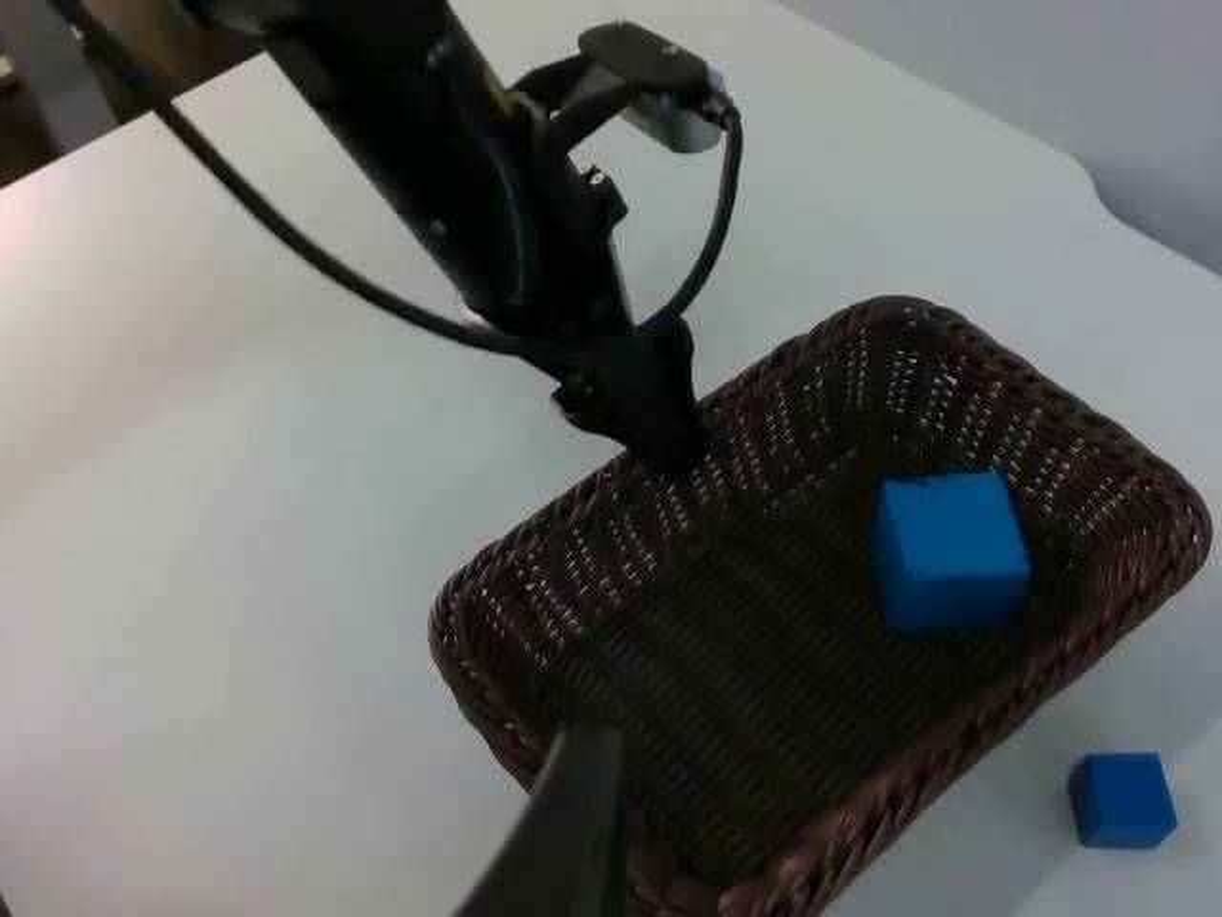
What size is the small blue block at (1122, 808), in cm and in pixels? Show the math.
Actual size ≈ 3.8 cm
Edge pixels: (1120, 755), (1125, 849)
Size in pixels = √((1125 - 1120)² + (849 - 755)²) = 94 px
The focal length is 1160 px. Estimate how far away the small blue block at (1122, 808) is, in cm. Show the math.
Depth = focal length × actual size / size in pixels = 1160 × 3.8 / 94 = 46.9 cm
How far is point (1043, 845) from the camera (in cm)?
47.4
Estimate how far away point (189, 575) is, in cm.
57.8
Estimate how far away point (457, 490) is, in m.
0.60
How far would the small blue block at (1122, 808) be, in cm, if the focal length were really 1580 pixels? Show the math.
Depth = focal length × actual size / size in pixels = 1580 × 3.8 / 94 = 63.9 cm
